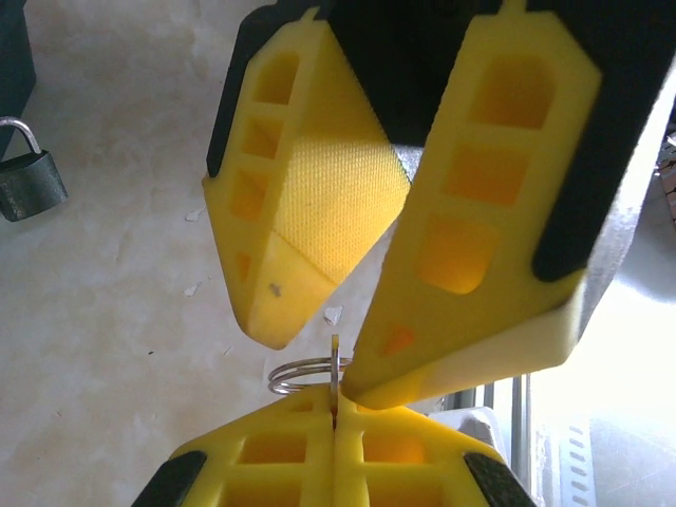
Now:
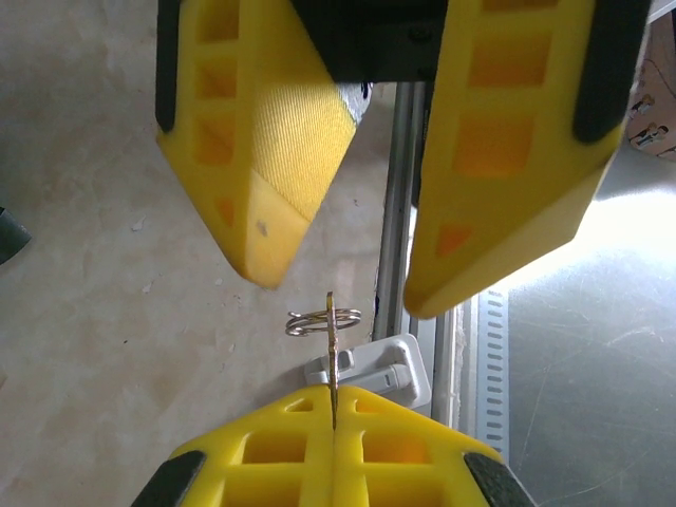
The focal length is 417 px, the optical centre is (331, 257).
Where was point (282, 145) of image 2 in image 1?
moved
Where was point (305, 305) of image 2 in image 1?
hidden
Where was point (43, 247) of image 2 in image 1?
[77, 215]
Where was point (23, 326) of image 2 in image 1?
[24, 306]
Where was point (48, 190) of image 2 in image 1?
[98, 153]
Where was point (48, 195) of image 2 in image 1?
[97, 159]
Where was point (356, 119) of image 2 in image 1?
moved
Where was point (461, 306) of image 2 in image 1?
[538, 386]
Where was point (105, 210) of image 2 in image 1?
[159, 190]
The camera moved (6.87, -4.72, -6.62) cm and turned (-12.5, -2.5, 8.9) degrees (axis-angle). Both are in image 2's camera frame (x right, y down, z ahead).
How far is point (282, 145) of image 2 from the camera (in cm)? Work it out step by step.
Match in image 1: it moved, so can't triangulate
Estimated depth ≈ 8.9 cm
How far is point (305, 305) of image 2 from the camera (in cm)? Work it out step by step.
Match in image 1: hidden, so can't triangulate
Estimated depth ≈ 36.5 cm
